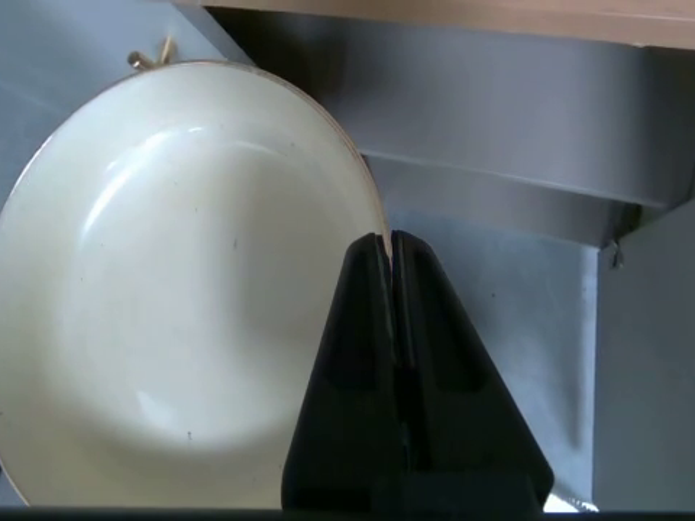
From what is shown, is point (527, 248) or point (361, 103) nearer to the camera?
point (361, 103)

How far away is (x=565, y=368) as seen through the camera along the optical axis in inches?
30.65

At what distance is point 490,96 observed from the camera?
0.510m

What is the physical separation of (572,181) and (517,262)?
36.1cm

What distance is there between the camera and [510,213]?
29.80 inches

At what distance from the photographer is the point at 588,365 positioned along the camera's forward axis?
30.07 inches

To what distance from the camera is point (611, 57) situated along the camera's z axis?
0.478 meters

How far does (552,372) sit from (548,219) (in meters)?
0.261

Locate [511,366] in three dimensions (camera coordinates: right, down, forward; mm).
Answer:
(286, 185, 814)

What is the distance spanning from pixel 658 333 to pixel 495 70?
1.061ft

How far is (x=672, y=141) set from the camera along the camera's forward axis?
45.5cm

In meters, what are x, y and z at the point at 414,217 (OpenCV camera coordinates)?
(0.127, -0.080, 0.885)

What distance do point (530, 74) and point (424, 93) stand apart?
0.113m

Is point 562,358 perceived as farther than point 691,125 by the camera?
Yes

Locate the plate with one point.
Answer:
(167,290)

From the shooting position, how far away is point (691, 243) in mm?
411

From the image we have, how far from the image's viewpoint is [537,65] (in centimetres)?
49.9
